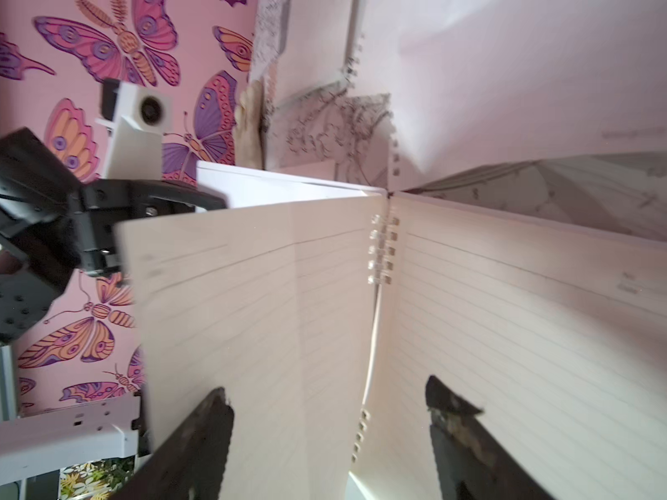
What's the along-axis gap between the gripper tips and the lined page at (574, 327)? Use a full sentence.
Measured along the approach axis, the fingertips are short of the lined page at (574, 327) by 2.8 cm.
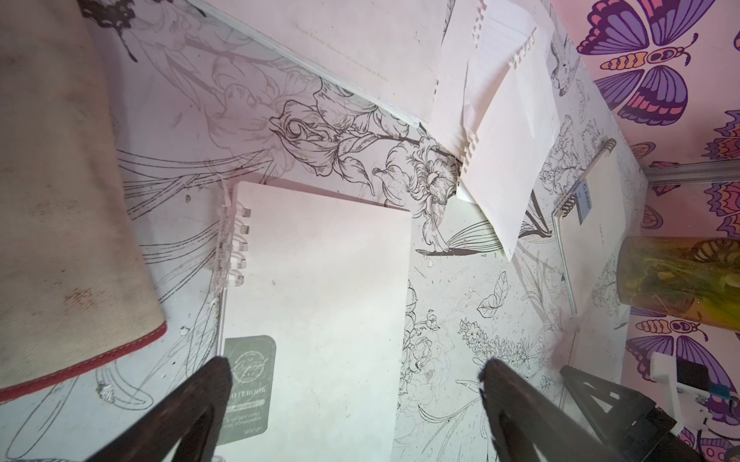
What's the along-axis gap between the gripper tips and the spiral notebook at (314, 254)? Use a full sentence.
Measured along the approach axis, the fingertips are short of the spiral notebook at (314, 254) by 9.5 cm.
